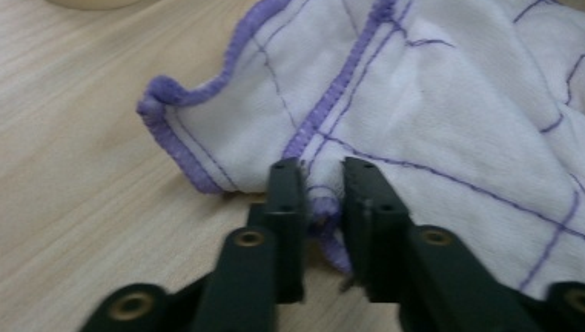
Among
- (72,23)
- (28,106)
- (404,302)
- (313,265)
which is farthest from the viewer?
(72,23)

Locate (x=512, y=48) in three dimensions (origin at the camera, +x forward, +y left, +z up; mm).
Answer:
(139, -93, 50)

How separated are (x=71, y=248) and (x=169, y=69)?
0.08 meters

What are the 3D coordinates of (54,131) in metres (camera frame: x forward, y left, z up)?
(0.122, 0.087, 0.013)

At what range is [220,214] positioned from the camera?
0.366 ft

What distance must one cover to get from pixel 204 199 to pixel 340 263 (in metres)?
0.05

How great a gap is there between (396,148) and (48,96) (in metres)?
0.13

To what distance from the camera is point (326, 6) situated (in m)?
0.16

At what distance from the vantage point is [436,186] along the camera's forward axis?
0.10 m

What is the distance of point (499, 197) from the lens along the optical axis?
0.326 ft

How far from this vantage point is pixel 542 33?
0.581 feet

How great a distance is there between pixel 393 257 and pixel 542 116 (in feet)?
0.32

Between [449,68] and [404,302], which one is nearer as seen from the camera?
[404,302]

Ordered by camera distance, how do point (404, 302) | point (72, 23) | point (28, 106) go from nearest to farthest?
1. point (404, 302)
2. point (28, 106)
3. point (72, 23)

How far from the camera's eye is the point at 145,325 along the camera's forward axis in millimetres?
53

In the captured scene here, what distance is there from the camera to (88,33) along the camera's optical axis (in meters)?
0.14

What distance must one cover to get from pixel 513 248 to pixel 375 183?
4.6cm

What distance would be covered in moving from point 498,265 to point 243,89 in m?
0.10

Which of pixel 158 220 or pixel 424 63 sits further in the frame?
pixel 424 63

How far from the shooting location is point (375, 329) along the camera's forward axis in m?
0.10

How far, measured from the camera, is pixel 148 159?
0.396 ft

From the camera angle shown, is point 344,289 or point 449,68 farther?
point 449,68

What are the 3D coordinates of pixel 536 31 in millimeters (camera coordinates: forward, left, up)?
(178, -133, 73)
